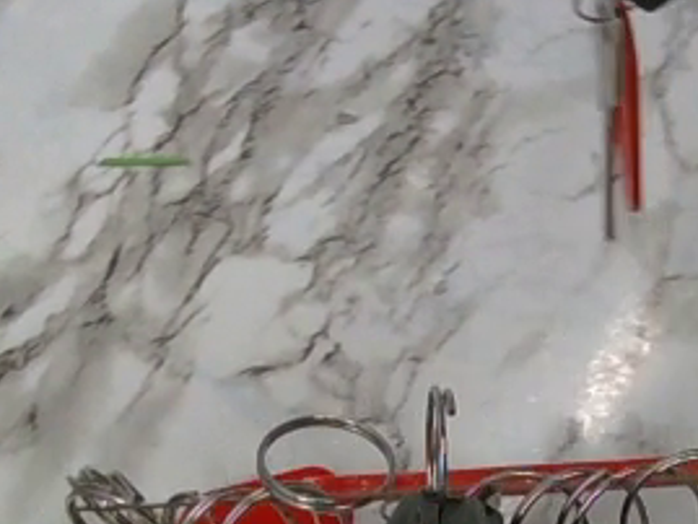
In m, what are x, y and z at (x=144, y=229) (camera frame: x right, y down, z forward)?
(-0.061, -0.009, 0.324)

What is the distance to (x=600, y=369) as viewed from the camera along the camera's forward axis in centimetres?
27.9

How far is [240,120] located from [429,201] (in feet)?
0.227

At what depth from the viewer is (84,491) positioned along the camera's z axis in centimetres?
26.4

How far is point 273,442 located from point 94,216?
0.097m

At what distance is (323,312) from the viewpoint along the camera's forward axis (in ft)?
0.985

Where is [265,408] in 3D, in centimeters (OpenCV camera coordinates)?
(-2.3, 4.1, 28.7)

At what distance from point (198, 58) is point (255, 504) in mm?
171

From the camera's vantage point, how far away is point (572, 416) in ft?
0.896

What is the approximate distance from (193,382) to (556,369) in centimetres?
10.3

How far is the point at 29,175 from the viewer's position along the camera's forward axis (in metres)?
0.340

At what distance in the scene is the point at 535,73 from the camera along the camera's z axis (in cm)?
33.8

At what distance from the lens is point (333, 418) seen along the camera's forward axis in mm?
282

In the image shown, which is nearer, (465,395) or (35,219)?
(465,395)

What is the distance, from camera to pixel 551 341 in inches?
11.27

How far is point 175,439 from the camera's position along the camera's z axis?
285mm

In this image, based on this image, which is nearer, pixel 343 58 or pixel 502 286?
pixel 502 286

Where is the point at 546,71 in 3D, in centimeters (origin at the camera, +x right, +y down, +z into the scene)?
(6.5, -6.2, 33.8)

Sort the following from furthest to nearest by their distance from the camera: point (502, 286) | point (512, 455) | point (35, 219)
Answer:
point (35, 219), point (502, 286), point (512, 455)

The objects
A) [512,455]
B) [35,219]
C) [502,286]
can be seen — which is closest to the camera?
[512,455]

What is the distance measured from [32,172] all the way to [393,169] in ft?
0.373

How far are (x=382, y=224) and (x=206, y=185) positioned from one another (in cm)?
5.8
